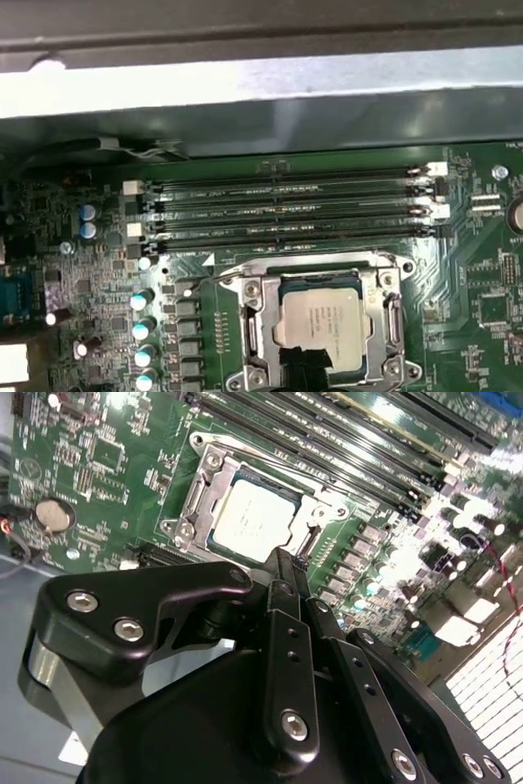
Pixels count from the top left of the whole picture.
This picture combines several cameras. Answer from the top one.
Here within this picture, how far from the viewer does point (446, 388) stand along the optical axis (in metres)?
0.211

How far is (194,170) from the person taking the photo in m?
0.215

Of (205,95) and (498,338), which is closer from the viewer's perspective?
(205,95)

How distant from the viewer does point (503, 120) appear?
0.530 ft

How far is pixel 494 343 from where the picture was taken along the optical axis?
0.211 meters

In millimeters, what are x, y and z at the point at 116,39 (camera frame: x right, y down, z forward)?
(-23, -25, 66)

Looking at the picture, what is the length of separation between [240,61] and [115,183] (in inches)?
6.60

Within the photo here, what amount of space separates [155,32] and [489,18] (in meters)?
0.053

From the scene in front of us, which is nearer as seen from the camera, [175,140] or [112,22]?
[112,22]

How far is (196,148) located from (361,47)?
0.140 metres

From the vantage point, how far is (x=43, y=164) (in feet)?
0.661

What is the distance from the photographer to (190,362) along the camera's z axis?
0.209 meters

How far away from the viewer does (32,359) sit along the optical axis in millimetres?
192

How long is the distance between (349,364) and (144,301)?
0.353 ft

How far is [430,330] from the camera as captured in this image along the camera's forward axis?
21.2 cm

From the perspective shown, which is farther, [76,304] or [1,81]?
[76,304]

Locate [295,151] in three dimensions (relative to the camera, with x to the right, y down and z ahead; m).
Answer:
(0.017, -0.022, 0.207)
